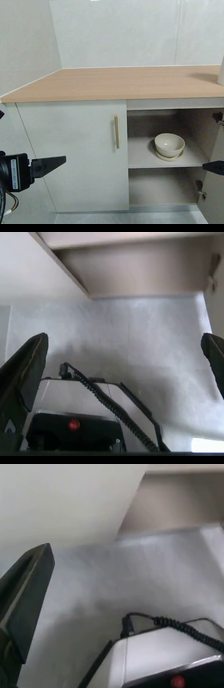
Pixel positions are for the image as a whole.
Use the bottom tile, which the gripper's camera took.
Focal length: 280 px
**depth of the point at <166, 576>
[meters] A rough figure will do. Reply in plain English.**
That's 0.94 metres.

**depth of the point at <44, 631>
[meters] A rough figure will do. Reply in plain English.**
That's 0.80 metres.

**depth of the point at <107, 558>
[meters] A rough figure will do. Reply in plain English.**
That's 0.91 metres.

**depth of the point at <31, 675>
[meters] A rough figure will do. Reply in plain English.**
That's 0.76 metres.

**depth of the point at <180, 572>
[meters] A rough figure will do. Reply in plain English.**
That's 0.96 metres.

